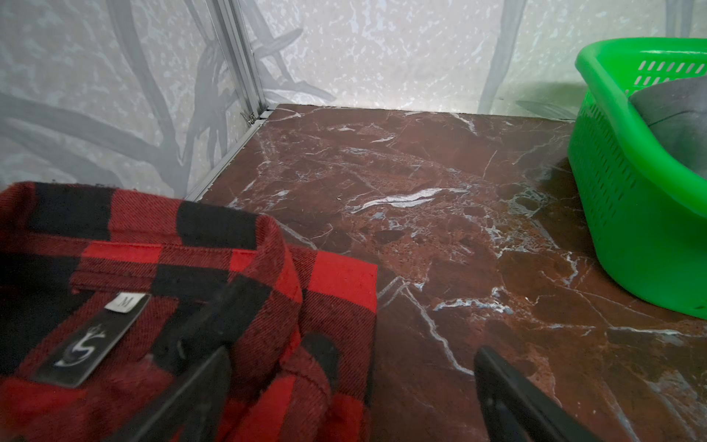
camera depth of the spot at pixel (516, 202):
247 millimeters.
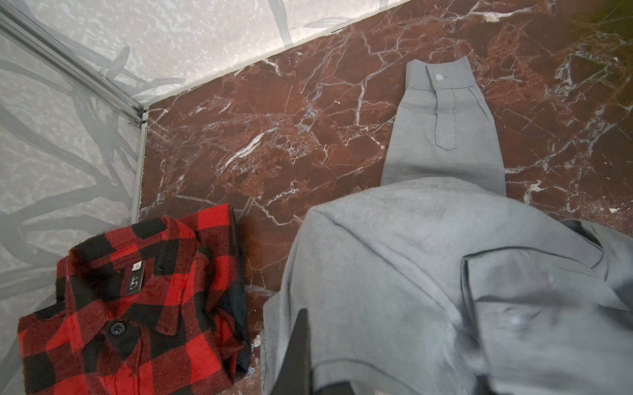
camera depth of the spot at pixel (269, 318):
270 millimeters.
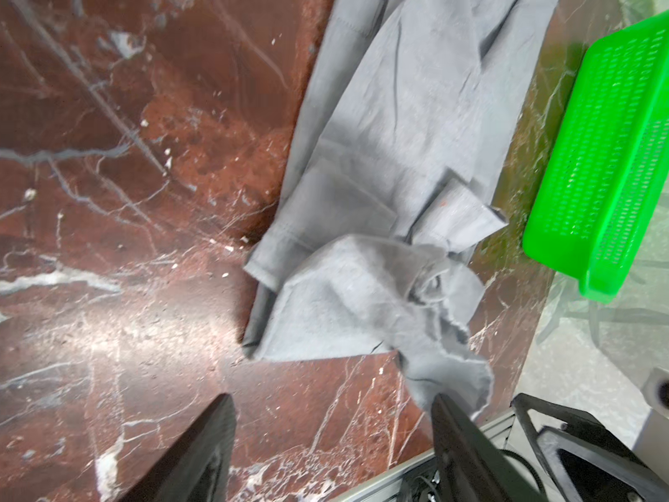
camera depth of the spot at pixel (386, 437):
359 millimeters.
